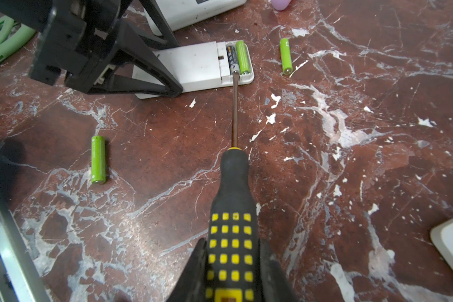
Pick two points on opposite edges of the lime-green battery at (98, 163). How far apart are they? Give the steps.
Real span ≈ 4.4 cm
Edge pixels: (98, 135), (98, 183)
Apparent span = 183 − 135 = 48 px
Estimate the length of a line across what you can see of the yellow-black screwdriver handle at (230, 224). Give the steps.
Real span ≈ 2.0 cm
Edge pixels: (209, 224), (256, 224)
Apparent span = 256 − 209 = 47 px
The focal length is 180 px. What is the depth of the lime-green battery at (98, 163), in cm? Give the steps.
Distance = focal length × real span ÷ apparent span = 180 × 4.4 ÷ 48 = 16.5 cm
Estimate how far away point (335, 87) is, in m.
0.188
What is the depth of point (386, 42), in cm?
20.8
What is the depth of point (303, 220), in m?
0.142
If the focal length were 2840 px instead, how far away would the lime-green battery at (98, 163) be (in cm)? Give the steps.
Distance = focal length × real span ÷ apparent span = 2840 × 4.4 ÷ 48 = 260.3 cm
